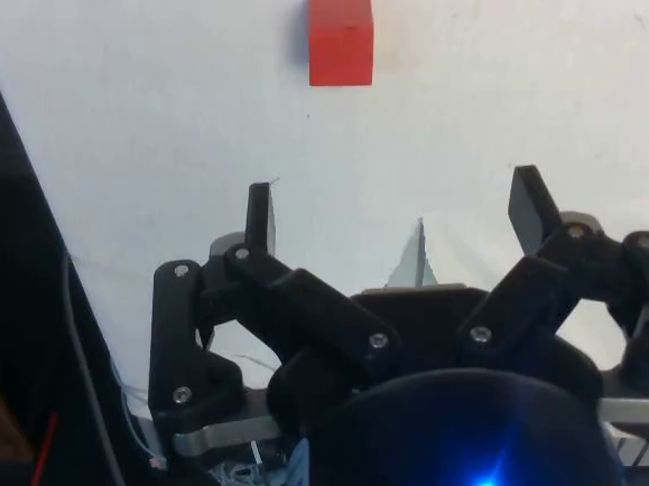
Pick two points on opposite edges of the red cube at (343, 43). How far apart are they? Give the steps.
True size ≈ 4.8 cm
Endpoints: (308, 43), (373, 43)
Apparent size = 373 - 308 = 65 px
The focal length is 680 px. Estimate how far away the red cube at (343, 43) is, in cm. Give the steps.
Depth = focal length × true size / apparent size = 680 × 4.8 / 65 = 50.2 cm
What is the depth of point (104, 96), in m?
0.601
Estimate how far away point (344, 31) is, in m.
0.498
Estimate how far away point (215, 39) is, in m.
0.559
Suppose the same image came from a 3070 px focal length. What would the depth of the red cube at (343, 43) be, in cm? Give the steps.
Depth = focal length × true size / apparent size = 3070 × 4.8 / 65 = 226.7 cm
